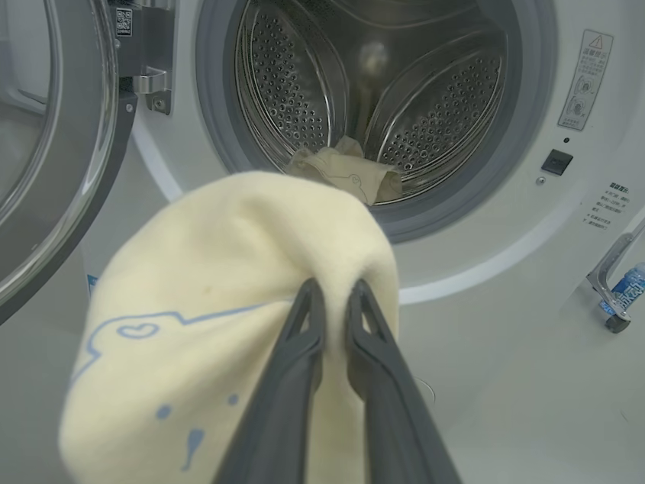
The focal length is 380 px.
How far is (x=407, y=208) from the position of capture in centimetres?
43.2

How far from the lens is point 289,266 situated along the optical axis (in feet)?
0.35

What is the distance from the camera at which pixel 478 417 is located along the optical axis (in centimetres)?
65.8

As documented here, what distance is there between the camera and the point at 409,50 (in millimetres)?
580

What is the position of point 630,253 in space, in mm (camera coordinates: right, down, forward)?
(895, 33, 1044)

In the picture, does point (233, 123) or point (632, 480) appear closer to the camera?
point (233, 123)

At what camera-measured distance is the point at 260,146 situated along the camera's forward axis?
0.47 metres

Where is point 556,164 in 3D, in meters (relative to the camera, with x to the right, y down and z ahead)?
(0.227, -0.075, 0.353)

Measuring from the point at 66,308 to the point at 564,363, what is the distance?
3.330ft

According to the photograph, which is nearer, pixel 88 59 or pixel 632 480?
pixel 88 59

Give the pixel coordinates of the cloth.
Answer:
[212, 274]

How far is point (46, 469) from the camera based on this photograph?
0.43m

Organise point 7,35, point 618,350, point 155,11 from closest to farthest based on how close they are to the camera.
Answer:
point 7,35, point 155,11, point 618,350

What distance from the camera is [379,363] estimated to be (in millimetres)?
74

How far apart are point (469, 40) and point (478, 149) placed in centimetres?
27.6

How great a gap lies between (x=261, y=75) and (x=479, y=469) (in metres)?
0.69

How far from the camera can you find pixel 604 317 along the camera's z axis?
1061mm

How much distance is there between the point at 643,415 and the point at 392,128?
0.83 meters
